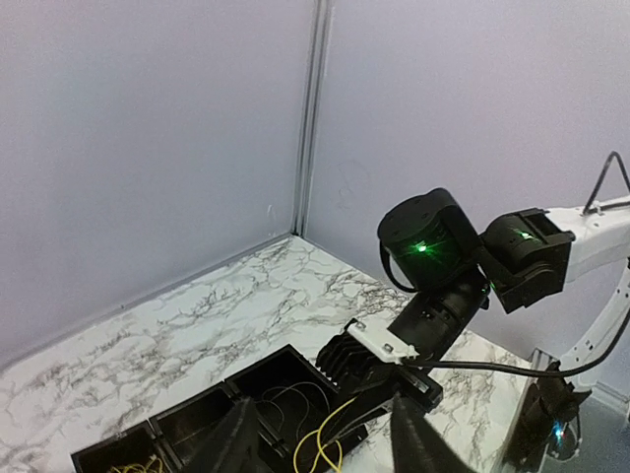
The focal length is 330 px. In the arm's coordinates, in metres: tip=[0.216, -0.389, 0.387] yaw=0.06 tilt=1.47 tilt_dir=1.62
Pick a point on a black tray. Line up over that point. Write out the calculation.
Black tray: pixel (134, 445)
Going straight down, the gripper lands: below the picture
Gap right in the picture ≈ -0.204 m
Gap up in the picture ≈ 0.097 m
Picture right, in the arm's axes = (cos(yaw), sin(yaw)) = (cos(0.06), sin(0.06)) = (0.998, 0.060)
Picture up, in the arm's axes = (-sin(yaw), cos(yaw)) = (-0.060, 0.998)
Move = gap right × picture right + gap up × picture up = -0.204 × (0.998, 0.060) + 0.097 × (-0.060, 0.998) = (-0.209, 0.085) m
New position = tip + move = (0.216, -0.389) + (-0.209, 0.085) = (0.007, -0.304) m
Distance to move = √((-0.209)² + 0.085²) = 0.226 m
Already lined up (within 0.02 m)? 0.226 ≥ 0.02, so no
